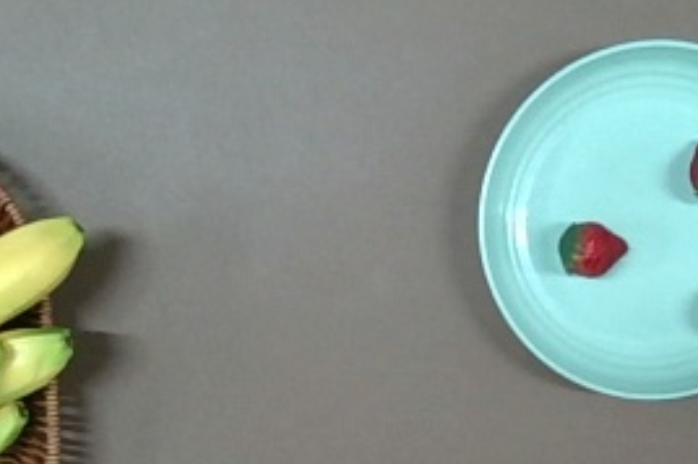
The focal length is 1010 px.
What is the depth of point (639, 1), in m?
0.569
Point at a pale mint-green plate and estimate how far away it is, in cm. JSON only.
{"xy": [597, 149], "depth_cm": 57.3}
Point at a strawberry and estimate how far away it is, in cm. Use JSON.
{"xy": [592, 248], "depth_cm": 55.7}
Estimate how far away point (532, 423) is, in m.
0.606
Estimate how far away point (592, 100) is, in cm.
56.5
